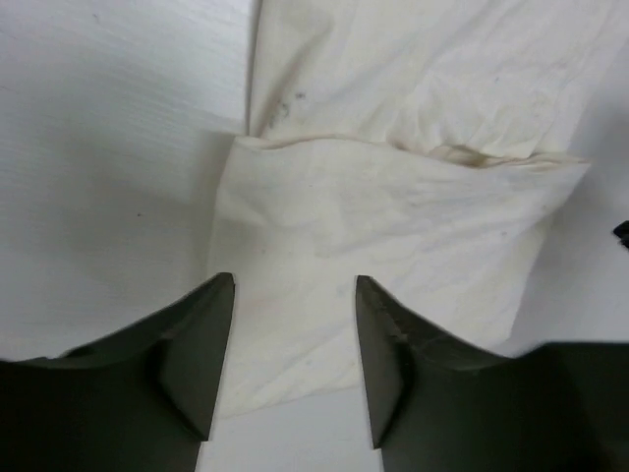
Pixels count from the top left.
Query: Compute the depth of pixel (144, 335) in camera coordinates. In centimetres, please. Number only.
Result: 8.5
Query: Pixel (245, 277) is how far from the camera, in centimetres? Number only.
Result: 23.6
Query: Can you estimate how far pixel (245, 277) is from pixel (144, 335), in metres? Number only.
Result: 0.151
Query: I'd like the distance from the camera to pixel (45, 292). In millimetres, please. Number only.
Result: 191
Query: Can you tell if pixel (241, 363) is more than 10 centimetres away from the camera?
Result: yes
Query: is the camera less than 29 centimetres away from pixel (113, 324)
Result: yes
